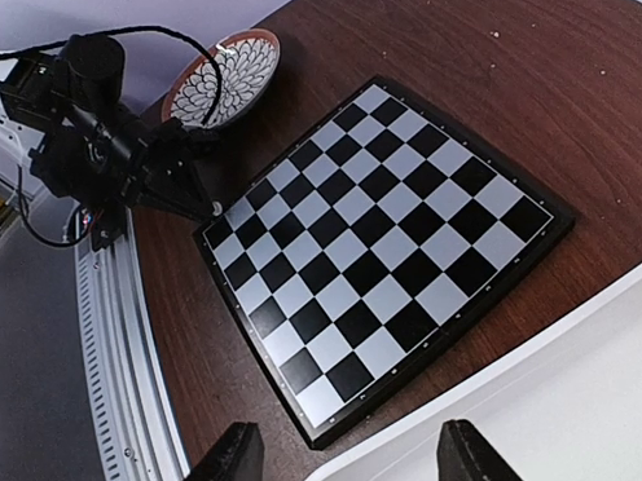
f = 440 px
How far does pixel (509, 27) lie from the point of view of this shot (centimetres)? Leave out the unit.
44.3
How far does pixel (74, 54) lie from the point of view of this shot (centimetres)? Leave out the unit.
34.9
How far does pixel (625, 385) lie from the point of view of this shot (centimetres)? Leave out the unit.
25.2
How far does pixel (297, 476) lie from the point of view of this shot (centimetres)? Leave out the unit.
33.5
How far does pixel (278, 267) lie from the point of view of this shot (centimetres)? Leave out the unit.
41.6
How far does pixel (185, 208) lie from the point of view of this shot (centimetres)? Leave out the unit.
45.0
